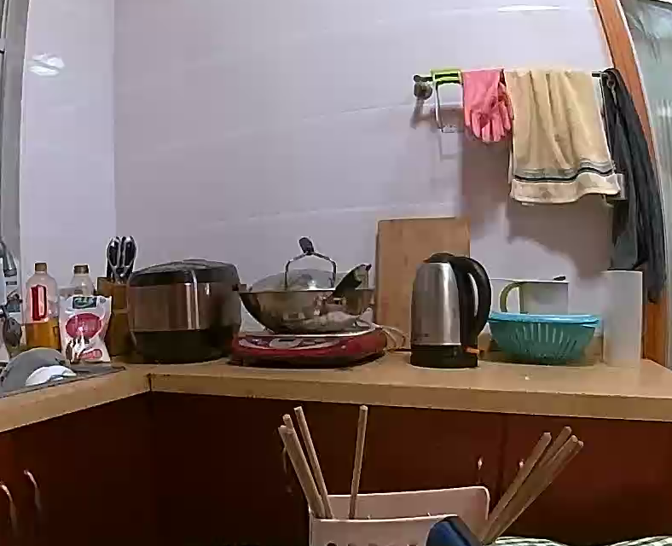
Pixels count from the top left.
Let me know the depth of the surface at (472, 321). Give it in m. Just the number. 1.06
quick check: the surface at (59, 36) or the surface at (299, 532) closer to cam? surface at (299, 532)
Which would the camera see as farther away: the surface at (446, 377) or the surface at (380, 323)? surface at (380, 323)
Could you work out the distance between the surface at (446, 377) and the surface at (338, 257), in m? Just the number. 0.66
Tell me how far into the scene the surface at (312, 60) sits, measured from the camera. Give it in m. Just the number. 1.58
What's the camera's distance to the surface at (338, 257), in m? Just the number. 1.54
